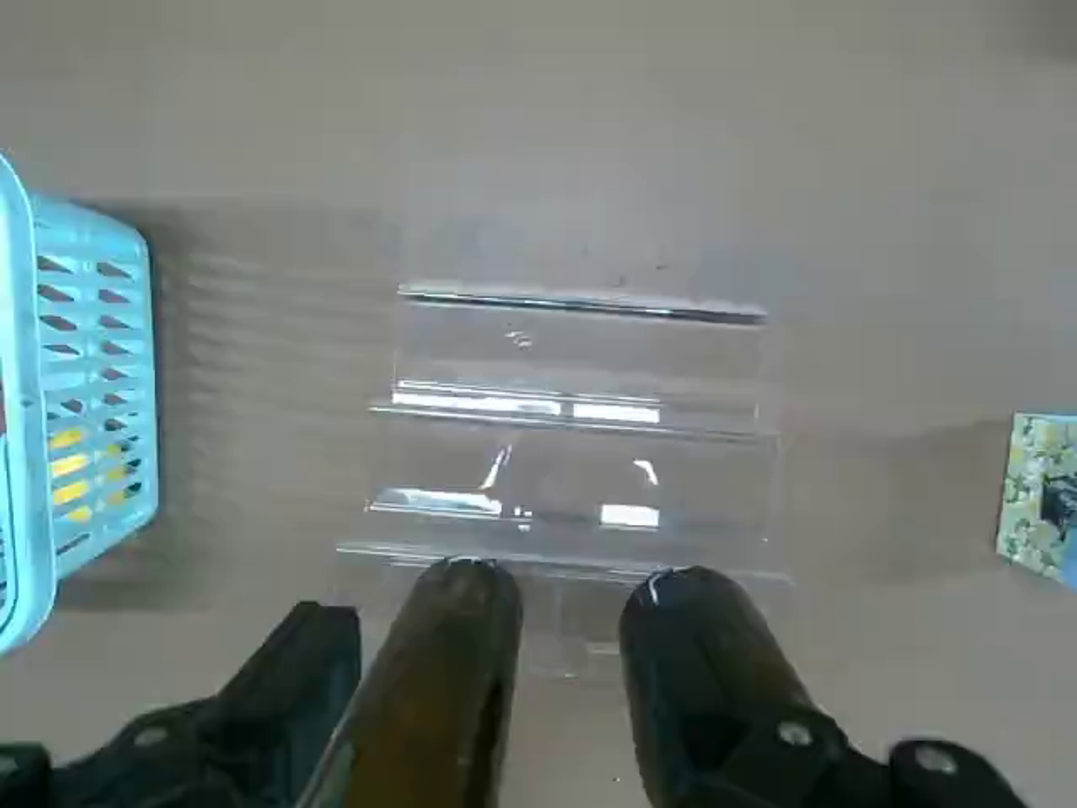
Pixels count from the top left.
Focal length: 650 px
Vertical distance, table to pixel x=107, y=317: 2.5 inches
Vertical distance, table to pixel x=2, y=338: 6.9 inches
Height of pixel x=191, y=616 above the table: 0.0 inches
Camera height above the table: 20.9 inches
